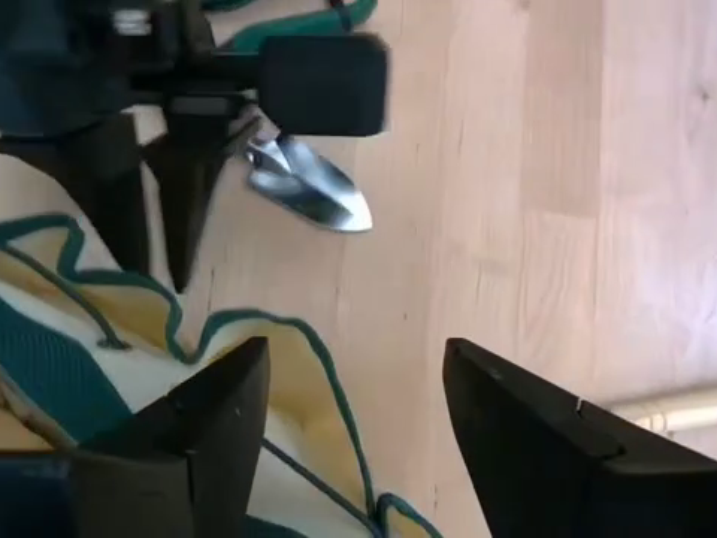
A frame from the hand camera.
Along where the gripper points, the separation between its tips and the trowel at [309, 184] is 16.5 cm.
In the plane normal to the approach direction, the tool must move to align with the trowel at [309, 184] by 1.1 cm to the left and 1.1 cm up.
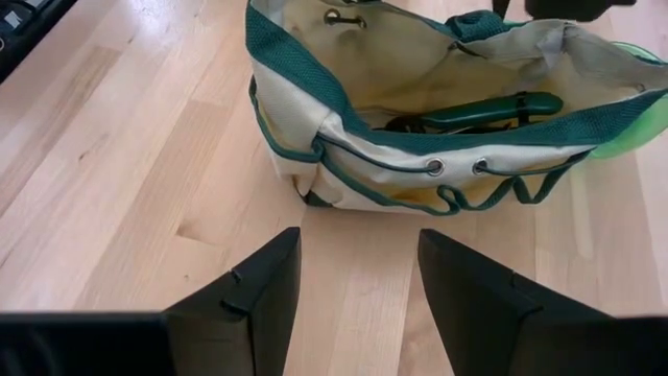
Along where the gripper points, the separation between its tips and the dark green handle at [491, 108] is 13.5 cm.
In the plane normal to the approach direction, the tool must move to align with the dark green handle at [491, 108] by 9.6 cm to the right and 2.6 cm up.
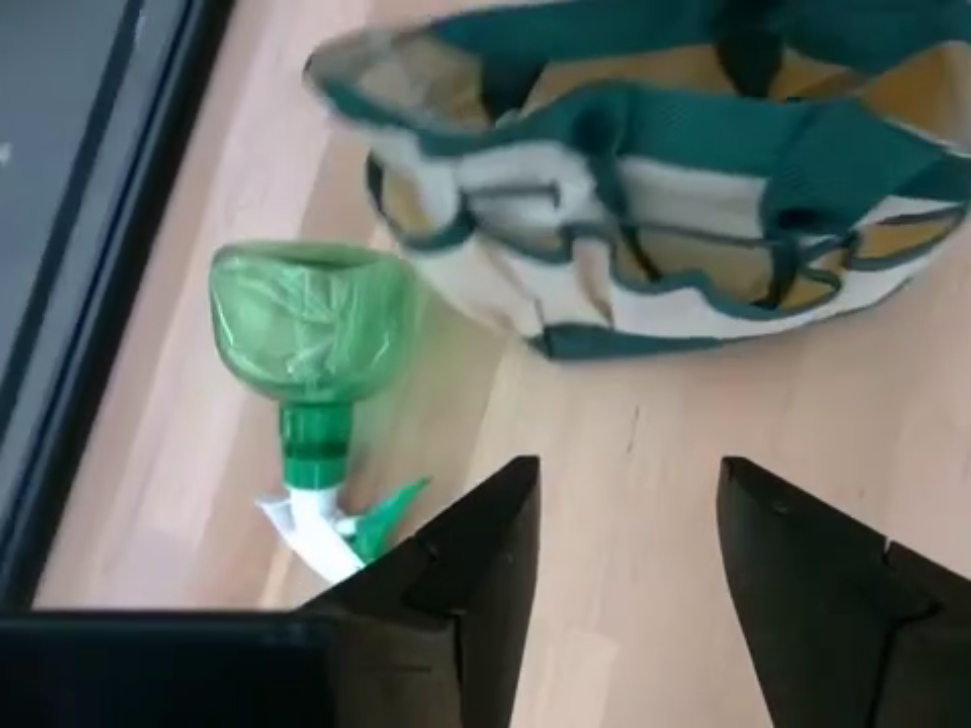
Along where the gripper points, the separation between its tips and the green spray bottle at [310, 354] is 17.2 cm.
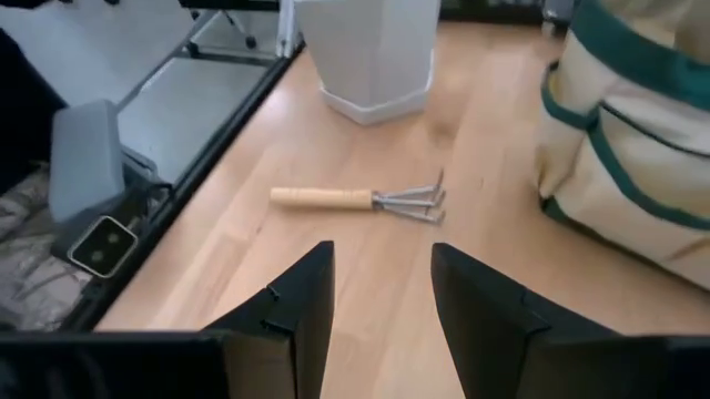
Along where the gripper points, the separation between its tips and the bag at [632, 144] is 10.1 cm.
